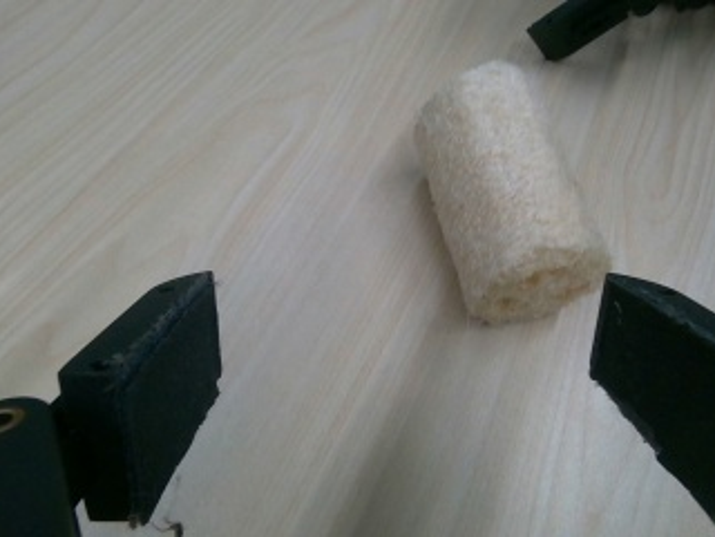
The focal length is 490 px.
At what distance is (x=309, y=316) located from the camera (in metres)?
0.176

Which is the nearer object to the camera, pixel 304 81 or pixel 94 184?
pixel 94 184

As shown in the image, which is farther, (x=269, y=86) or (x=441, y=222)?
(x=269, y=86)

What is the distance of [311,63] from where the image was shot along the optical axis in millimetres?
247

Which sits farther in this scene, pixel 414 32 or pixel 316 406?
pixel 414 32

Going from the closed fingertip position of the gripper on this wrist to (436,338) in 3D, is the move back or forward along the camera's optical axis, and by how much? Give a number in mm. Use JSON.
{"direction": "forward", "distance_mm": 59}

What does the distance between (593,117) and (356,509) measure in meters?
0.203

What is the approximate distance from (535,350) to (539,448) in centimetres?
3.4

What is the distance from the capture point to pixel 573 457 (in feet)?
0.502

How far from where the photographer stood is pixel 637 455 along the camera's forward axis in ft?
0.504

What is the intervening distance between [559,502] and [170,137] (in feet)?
0.685

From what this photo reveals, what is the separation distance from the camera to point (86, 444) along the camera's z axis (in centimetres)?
6.6

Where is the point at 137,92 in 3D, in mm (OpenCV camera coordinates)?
(-106, -84, 234)

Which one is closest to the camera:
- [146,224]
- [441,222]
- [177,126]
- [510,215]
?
[510,215]

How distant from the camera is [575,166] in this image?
215mm

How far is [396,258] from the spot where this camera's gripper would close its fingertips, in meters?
0.077

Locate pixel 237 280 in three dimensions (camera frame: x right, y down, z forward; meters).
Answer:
(-0.045, 0.005, 0.183)

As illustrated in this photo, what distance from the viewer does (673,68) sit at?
25.0 cm

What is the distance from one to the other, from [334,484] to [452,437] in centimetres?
4.0

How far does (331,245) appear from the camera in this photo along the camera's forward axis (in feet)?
0.631

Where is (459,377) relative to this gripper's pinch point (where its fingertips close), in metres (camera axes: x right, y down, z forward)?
(0.024, 0.030, 0.052)

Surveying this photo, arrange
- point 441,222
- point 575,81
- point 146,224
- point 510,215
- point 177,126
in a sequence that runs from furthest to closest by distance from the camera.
point 575,81, point 177,126, point 146,224, point 441,222, point 510,215

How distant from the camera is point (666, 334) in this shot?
0.078 m

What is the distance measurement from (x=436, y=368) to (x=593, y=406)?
5.4 cm

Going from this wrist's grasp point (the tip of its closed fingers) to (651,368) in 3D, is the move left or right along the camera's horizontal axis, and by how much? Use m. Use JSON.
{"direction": "right", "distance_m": 0.039}

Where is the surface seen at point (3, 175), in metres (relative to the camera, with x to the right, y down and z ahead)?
(-0.150, -0.039, 0.207)

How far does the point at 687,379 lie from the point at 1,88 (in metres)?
0.293
